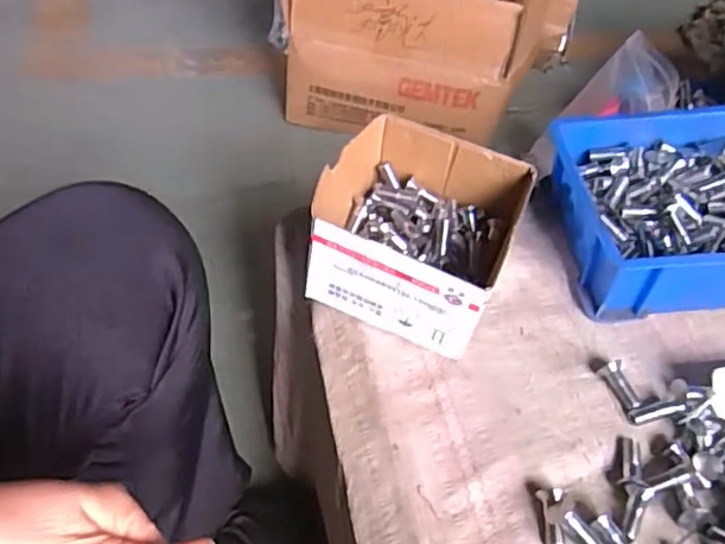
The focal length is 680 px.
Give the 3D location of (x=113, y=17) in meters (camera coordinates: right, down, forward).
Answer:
(-0.512, -0.523, 1.406)

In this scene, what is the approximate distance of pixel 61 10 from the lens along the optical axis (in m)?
1.457

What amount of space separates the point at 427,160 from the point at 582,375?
21.2 cm

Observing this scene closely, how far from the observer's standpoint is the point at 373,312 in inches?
19.75

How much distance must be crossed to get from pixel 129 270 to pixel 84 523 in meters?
0.176

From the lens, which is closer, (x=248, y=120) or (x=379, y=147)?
(x=379, y=147)

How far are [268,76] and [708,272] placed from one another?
0.966m

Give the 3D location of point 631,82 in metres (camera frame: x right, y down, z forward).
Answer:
(0.395, -0.278, 0.993)

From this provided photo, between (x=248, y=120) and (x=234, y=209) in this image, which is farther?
(x=248, y=120)

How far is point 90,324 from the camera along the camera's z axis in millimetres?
388

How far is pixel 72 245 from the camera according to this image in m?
0.389

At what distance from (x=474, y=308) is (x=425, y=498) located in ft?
0.412

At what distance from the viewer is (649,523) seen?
0.432 metres

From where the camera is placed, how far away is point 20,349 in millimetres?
375

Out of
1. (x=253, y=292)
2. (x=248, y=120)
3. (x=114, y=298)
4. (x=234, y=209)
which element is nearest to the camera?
(x=114, y=298)

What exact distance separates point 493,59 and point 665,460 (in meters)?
0.744

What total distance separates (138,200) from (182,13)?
1.137 meters

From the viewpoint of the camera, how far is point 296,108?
115.0 centimetres

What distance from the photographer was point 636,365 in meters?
0.514

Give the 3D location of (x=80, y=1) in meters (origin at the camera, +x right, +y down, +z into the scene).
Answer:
(-0.603, -0.577, 1.464)

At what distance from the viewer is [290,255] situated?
626 millimetres

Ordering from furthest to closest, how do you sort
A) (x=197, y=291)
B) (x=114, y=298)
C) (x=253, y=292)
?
(x=253, y=292)
(x=197, y=291)
(x=114, y=298)
